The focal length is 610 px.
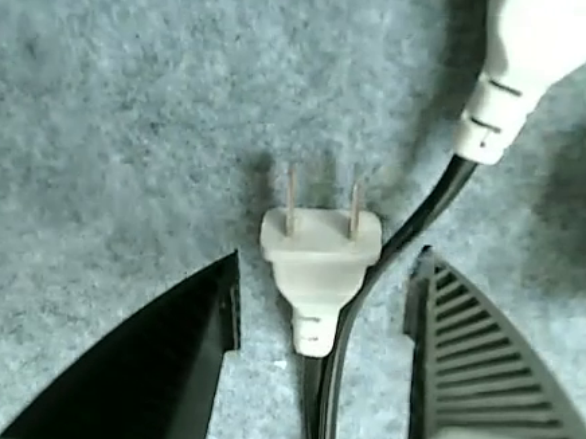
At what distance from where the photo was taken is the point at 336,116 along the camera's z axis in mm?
117

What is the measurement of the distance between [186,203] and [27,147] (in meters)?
0.035

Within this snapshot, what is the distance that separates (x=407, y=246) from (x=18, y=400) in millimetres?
122

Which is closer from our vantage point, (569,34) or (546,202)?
(569,34)

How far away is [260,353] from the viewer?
0.158 metres

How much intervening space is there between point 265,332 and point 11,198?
6.8cm

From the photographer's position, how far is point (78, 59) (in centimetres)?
11.3

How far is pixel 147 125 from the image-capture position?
120mm

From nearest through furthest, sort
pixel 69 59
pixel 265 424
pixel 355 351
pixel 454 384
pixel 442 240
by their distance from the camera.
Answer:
pixel 454 384
pixel 69 59
pixel 442 240
pixel 355 351
pixel 265 424

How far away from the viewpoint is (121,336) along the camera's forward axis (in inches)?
4.09

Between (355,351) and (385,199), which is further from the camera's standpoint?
(355,351)

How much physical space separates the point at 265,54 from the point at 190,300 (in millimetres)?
48

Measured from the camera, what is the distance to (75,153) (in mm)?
126

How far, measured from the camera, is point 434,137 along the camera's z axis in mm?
118

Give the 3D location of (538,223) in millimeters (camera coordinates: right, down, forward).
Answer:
(51, 1, 130)

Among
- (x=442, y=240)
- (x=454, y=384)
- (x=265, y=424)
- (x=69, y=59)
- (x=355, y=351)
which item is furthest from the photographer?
(x=265, y=424)

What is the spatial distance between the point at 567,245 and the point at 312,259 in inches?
2.19

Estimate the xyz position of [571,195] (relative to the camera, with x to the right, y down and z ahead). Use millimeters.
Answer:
(56, -5, 125)

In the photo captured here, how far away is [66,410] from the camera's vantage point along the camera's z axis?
0.087 m

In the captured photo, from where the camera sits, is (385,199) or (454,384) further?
(385,199)

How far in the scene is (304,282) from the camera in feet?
0.413

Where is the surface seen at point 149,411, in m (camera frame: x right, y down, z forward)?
(-0.021, 0.028, 0.089)
